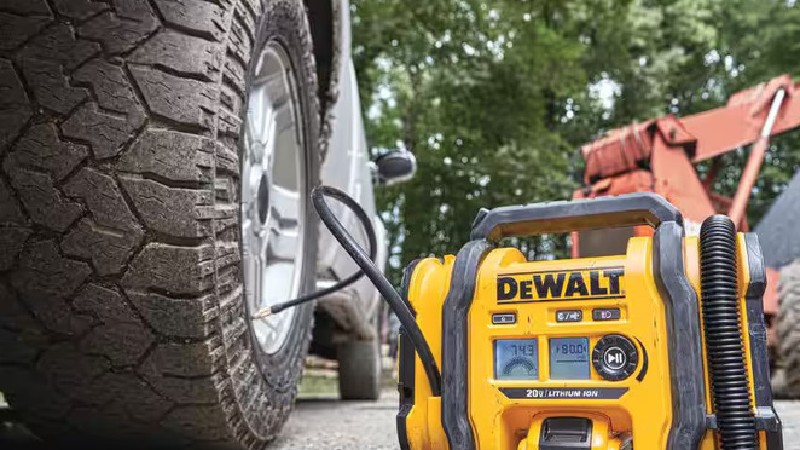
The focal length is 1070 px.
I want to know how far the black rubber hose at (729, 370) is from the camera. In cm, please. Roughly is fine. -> Around 84 cm.
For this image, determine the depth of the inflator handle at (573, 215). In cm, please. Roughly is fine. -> The depth is 94 cm.
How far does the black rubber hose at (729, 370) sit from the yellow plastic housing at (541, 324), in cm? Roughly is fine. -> My estimate is 15 cm.
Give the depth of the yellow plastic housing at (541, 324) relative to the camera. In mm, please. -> I'd say 882 mm.
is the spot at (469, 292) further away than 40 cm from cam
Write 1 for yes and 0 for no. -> 1
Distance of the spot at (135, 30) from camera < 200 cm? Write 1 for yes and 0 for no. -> 1
